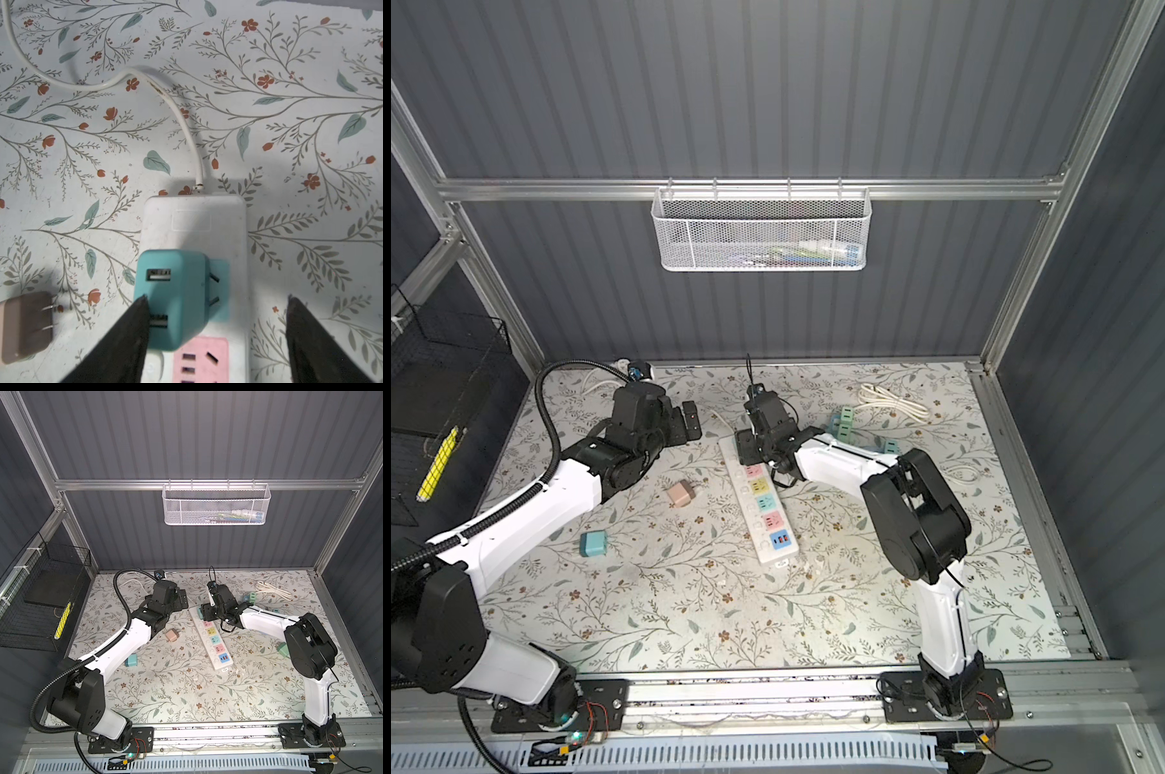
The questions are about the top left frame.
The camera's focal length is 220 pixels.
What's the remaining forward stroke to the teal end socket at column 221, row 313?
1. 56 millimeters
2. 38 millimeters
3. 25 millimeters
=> 3
